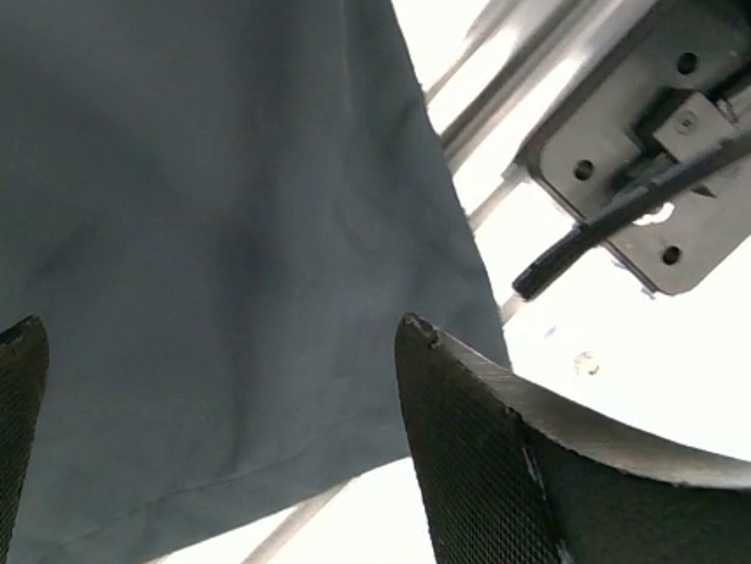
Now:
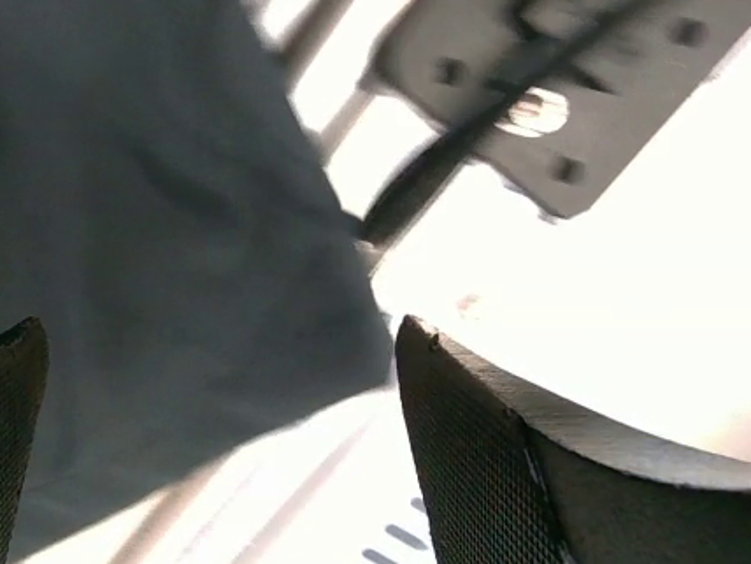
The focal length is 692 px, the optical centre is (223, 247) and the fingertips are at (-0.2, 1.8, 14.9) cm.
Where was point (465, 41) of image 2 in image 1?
[597, 147]
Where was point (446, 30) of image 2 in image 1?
[582, 136]
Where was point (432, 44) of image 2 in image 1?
[569, 146]
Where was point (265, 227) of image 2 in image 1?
[425, 284]
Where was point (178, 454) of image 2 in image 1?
[319, 468]
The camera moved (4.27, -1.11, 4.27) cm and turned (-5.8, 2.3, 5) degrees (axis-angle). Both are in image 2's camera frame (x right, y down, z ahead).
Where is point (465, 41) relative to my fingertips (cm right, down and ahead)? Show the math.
In image 1: (597, 147)
Lens distortion: small
Without the rotation = (597, 147) rotated by (5.8, -2.3, -5) degrees = (557, 46)
Shift in x = 557 - 465 = 92 px
Pixels from centre = 557 - 223 = 334 px
Depth = (focal length * move right - pixels from centre * move ahead) / shift = (692 * 4.27 - 334 * 4.27) / 92 = (2954.84 - 1426.18) / 92 = 1528.66 / 92 = 16.6 cm
Right of the camera = (x - centre x) * depth / focal length = (465 - 223) * 16.6 / 692 = 5.8 cm
Down from the camera = (y - centre y) * depth / focal length = (41 - 247) * 16.6 / 692 = -4.9 cm
From the fingertips = (right, down, depth) - fingertips = (5.8, -4.9, 16.6) - (-0.2, 1.8, 14.9) = (6.0, -6.7, 1.7) cm
Would the fingertips close on that exact spot? no
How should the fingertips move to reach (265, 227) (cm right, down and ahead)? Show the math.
In image 1: (425, 284)
Lens distortion: small
Without the rotation = (425, 284) rotated by (5.8, -2.3, -5) degrees = (395, 198)
Shift in x = 395 - 265 = 130 px
Pixels from centre = 395 - 223 = 172 px
Depth = (focal length * move right - pixels from centre * move ahead) / shift = (692 * 4.27 - 172 * 4.27) / 130 = (2954.84 - 734.44) / 130 = 2220.4 / 130 = 17.1 cm
Right of the camera = (x - centre x) * depth / focal length = (265 - 223) * 17.1 / 692 = 1.0 cm
Down from the camera = (y - centre y) * depth / focal length = (227 - 247) * 17.1 / 692 = -0.5 cm
From the fingertips = (right, down, depth) - fingertips = (1.0, -0.5, 17.1) - (-0.2, 1.8, 14.9) = (1.2, -2.3, 2.2) cm
Would the fingertips close on that exact spot? no
